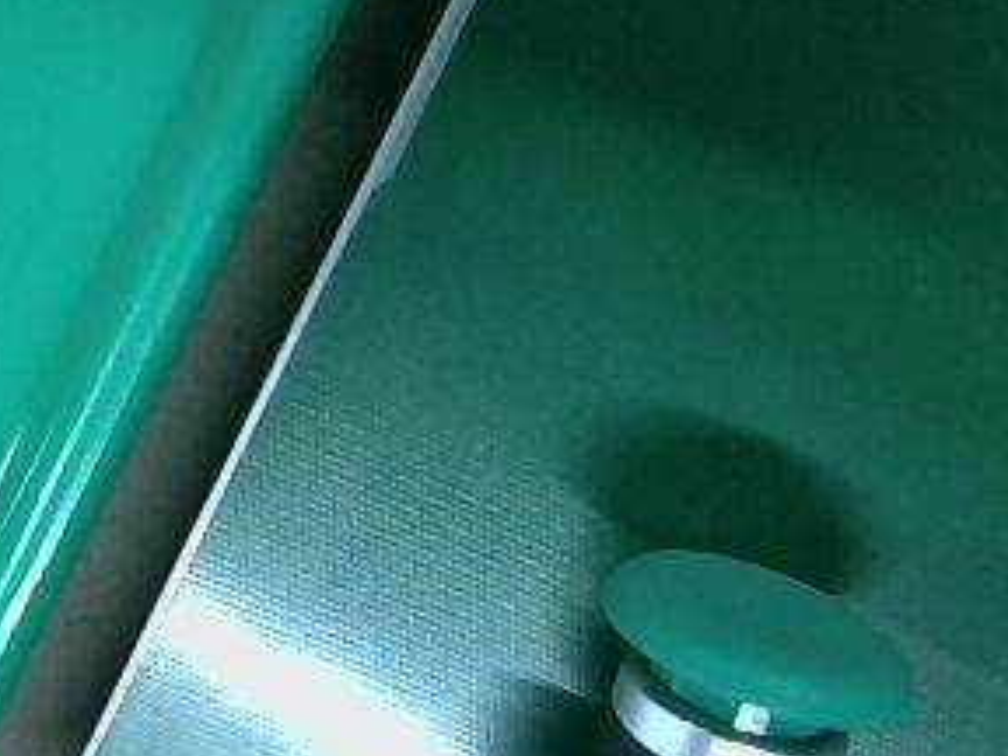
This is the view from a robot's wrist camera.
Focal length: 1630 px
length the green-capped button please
I'd guess 4 centimetres.

